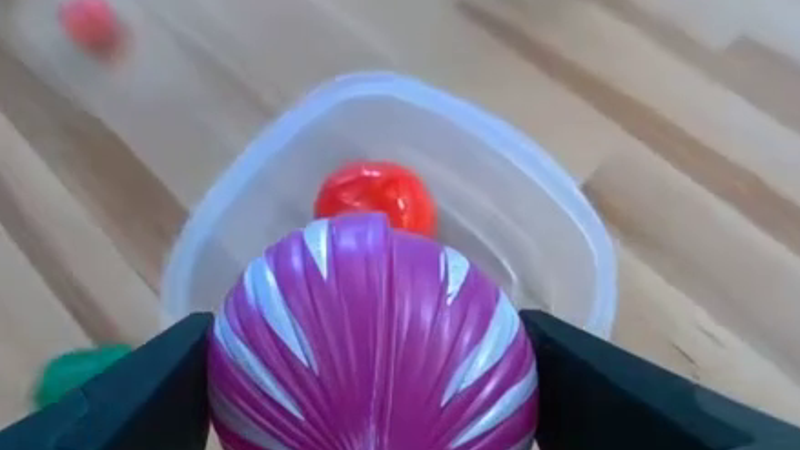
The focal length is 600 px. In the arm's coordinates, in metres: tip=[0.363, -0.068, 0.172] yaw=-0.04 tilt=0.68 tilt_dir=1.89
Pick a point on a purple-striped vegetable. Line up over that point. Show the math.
Purple-striped vegetable: at (372, 376)
Spot straight below the gripper: (372, 340)
Offset right in the image ≈ 0.005 m
Offset up in the image ≈ -0.008 m
Image right, in the arm's axes = (cos(yaw), sin(yaw)) = (cos(-0.04), sin(-0.04)) = (0.999, -0.040)
Image up, in the arm's axes = (-sin(yaw), cos(yaw)) = (0.040, 0.999)
Move = offset right * image right + offset up * image up = 0.005 * (0.999, -0.040) + (-0.008) * (0.040, 0.999) = (0.005, -0.008) m
New position = tip + move = (0.363, -0.068) + (0.005, -0.008) = (0.368, -0.076) m
Distance to move = sqrt(0.005^2 + (-0.008)^2) = 0.009 m
Lined up to begin with (within 0.02 m)? 0.009 < 0.02, so yes
